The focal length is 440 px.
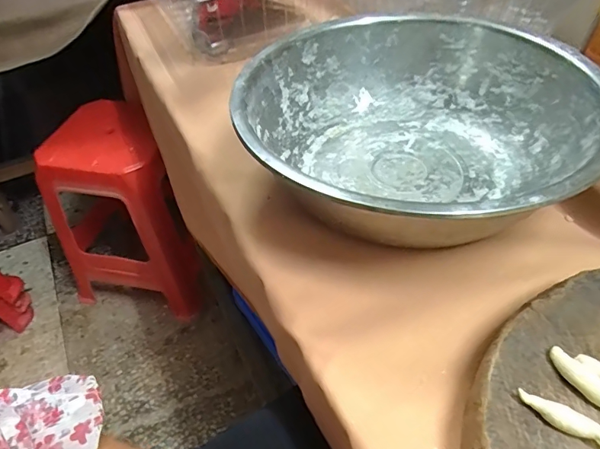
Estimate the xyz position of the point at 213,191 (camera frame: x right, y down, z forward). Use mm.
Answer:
(-98, -37, 496)

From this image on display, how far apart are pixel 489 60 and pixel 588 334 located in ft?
1.126

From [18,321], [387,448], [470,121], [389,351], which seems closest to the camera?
[387,448]

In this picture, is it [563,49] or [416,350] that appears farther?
[563,49]

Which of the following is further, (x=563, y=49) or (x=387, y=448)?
(x=563, y=49)

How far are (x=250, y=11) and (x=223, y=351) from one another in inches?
31.53

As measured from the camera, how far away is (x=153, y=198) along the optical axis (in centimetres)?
104.3

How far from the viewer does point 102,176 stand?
933 mm

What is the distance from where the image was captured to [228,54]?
0.717 m

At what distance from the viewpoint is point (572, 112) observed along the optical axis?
1.458 ft

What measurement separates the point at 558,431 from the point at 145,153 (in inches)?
34.19

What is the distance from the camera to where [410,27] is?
0.547m

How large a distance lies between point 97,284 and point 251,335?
1.624 ft

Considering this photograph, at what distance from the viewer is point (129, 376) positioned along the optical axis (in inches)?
42.53

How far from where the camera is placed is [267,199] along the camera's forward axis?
0.477 m

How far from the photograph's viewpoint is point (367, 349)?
0.346 meters

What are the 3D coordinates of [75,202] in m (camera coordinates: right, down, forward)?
(-0.790, -0.076, 1.514)

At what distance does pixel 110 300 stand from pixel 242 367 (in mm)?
457

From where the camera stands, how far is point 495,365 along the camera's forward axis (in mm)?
295

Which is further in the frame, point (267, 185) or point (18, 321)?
point (18, 321)

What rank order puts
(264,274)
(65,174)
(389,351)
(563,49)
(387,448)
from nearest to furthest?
(387,448) < (389,351) < (264,274) < (563,49) < (65,174)

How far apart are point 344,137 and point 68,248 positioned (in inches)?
33.98

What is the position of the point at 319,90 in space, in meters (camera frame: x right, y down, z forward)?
(0.023, -0.167, 0.555)
